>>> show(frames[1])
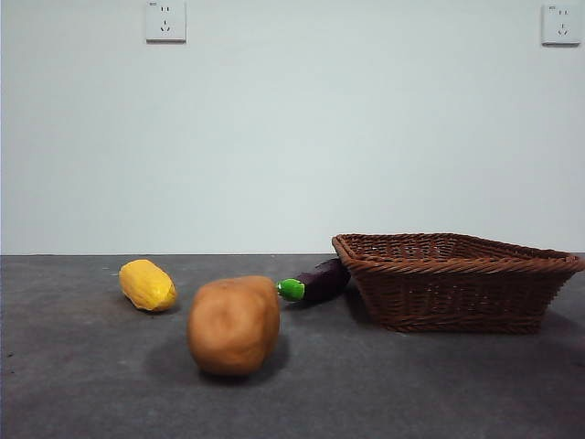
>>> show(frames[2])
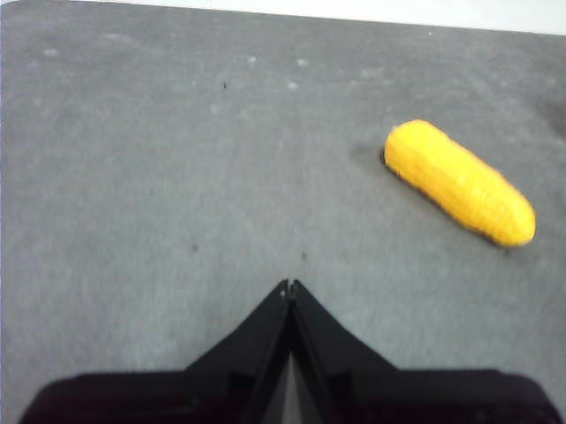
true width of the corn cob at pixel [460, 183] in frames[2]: 5cm
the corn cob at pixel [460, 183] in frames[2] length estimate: 14cm
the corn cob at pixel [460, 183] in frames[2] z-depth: 29cm
